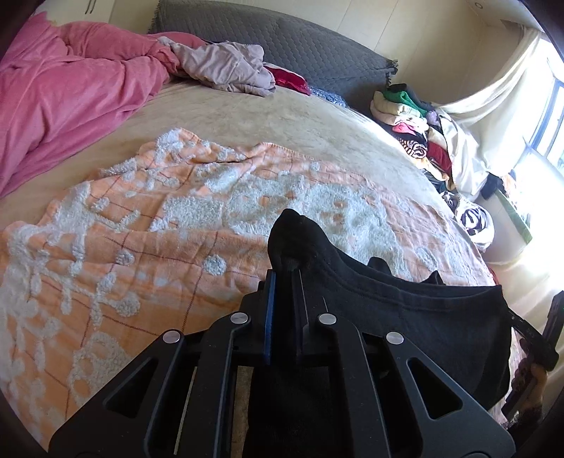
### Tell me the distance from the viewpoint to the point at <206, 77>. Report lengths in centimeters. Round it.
66 centimeters or so.

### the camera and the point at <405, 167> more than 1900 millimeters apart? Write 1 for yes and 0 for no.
0

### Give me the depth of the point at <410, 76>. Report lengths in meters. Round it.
Looks like 1.48 meters.

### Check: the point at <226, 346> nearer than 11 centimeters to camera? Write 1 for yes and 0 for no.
1

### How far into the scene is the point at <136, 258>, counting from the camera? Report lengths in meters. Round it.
It's 0.16 meters away.

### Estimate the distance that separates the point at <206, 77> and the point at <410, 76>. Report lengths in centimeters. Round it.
Close to 198 centimeters.

